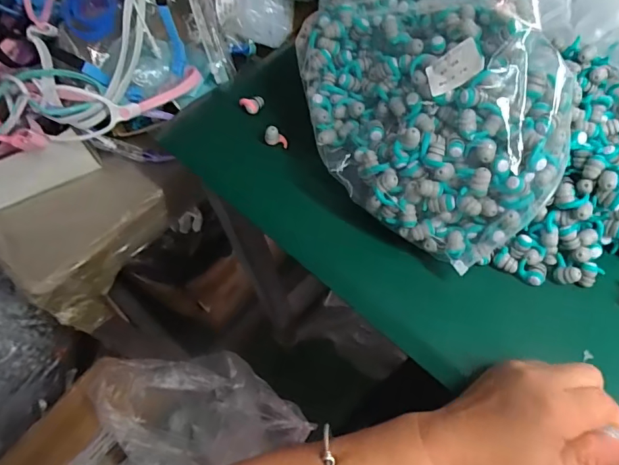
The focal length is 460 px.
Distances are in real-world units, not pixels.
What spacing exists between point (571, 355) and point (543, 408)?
12.2 centimetres

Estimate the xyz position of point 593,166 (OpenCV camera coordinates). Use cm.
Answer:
(21.4, -5.0, 33.4)

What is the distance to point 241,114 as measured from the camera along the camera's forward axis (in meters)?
0.47

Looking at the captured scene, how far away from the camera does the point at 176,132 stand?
46.9 cm

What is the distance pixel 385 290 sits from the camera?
1.191 ft

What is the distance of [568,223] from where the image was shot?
0.34 m

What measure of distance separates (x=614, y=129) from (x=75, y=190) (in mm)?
553

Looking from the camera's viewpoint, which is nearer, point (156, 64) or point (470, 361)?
point (470, 361)

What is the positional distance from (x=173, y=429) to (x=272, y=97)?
76.9 centimetres

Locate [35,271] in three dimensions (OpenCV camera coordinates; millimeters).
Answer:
(-293, 42, 517)

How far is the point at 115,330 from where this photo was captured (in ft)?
2.08

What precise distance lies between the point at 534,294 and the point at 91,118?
17.76 inches

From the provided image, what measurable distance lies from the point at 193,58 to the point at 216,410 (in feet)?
2.21

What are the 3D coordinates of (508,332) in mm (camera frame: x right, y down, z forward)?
(160, 80, 360)

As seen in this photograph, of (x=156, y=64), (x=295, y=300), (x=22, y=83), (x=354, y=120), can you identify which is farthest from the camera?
(x=295, y=300)

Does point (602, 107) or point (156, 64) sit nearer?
point (602, 107)

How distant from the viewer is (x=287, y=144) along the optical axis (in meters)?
0.44

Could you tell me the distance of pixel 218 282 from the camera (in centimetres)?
93.8

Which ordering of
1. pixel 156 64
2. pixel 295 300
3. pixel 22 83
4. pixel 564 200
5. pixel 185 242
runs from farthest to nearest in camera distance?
pixel 295 300 → pixel 185 242 → pixel 156 64 → pixel 22 83 → pixel 564 200

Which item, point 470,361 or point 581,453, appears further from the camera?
point 470,361

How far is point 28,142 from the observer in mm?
454

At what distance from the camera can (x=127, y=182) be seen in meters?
0.56

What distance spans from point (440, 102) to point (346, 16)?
0.396 ft
